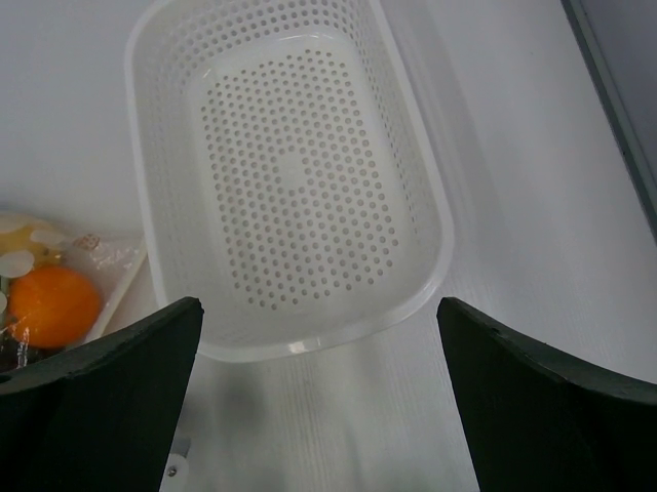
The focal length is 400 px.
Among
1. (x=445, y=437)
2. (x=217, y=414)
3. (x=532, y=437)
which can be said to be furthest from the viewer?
(x=217, y=414)

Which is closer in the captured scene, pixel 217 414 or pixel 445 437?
pixel 445 437

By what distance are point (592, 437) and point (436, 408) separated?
313 millimetres

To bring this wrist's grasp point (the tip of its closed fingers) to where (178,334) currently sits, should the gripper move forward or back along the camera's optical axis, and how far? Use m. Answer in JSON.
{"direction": "back", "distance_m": 0.024}

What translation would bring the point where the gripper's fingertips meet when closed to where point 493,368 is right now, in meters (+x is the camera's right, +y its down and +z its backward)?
(0.046, 0.010, 0.047)

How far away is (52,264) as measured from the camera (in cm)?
38.3

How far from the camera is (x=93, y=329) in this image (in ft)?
1.288

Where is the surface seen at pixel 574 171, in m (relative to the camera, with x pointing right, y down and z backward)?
(0.232, -0.074, -0.376)

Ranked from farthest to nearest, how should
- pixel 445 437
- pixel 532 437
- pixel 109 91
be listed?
pixel 109 91, pixel 445 437, pixel 532 437

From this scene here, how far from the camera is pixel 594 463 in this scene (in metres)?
0.065

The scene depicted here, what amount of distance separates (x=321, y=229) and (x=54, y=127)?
0.350 meters

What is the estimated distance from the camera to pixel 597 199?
368 mm

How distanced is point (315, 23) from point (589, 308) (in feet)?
1.278

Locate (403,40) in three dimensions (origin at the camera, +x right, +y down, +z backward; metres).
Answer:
(0.081, -0.224, -0.428)

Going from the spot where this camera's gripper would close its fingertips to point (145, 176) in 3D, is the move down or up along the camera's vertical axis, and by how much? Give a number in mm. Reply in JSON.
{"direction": "up", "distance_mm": 82}

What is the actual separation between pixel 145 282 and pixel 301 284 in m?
0.166

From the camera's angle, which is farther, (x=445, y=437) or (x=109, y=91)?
(x=109, y=91)

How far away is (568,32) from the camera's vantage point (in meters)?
0.405

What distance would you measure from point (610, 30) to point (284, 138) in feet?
1.109

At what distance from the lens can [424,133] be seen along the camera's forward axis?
31.4cm

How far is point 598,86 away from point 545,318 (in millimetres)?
236

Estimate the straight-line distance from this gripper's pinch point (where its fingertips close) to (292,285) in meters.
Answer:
0.243

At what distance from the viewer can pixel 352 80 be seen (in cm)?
42.2

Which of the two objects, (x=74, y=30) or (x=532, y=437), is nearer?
(x=532, y=437)

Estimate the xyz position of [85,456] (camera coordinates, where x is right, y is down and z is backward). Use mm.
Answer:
(-47, 41, -78)

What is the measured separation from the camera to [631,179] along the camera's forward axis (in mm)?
369

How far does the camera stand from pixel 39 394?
6.5cm
